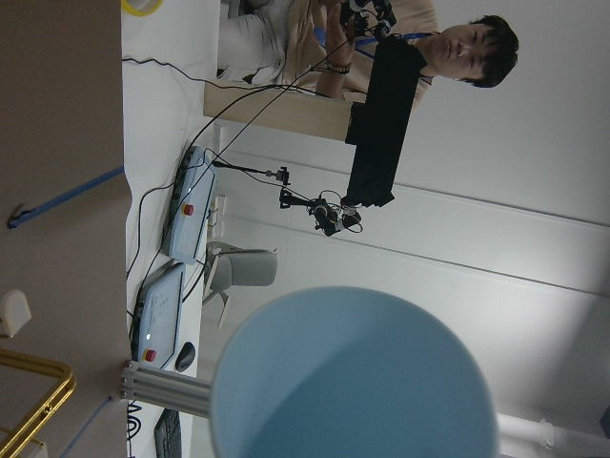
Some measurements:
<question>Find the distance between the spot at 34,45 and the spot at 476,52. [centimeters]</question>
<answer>127.5 cm.</answer>
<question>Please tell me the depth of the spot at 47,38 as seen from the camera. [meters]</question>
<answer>0.439 m.</answer>
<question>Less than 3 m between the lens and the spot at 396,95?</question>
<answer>Yep.</answer>
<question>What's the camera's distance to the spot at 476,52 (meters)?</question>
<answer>1.359 m.</answer>
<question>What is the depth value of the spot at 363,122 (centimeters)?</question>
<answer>115.0 cm.</answer>
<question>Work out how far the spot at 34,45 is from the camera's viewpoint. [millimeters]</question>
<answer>426 mm.</answer>
